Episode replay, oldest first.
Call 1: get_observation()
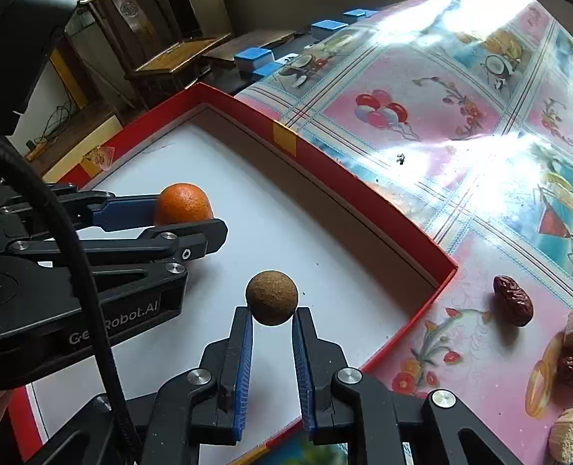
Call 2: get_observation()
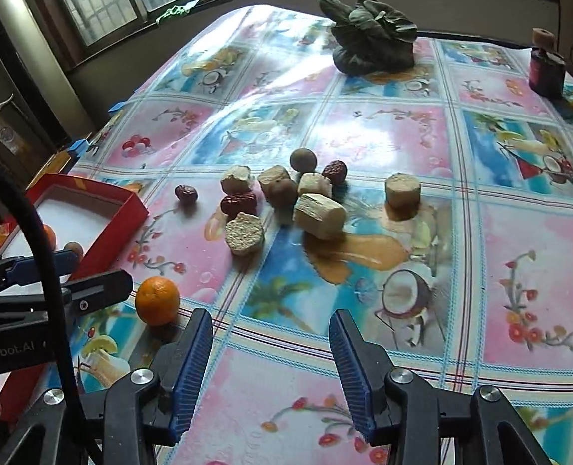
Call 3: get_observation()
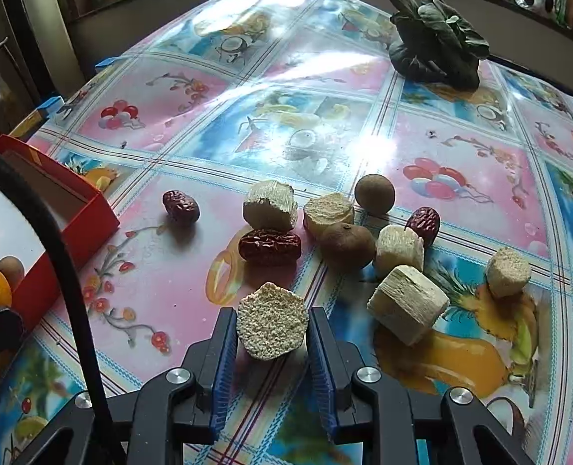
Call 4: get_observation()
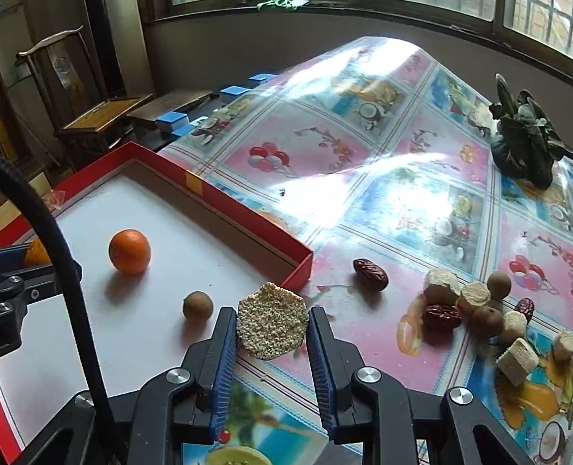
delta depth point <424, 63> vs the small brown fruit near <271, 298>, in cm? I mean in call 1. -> Point <424, 63> sits 12.4 centimeters further back.
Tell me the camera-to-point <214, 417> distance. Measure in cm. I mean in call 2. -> The depth is 14.9 centimeters.
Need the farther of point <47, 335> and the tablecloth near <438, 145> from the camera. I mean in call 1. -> Looks like the tablecloth near <438, 145>.
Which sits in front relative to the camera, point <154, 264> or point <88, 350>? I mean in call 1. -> Point <88, 350> is closer to the camera.
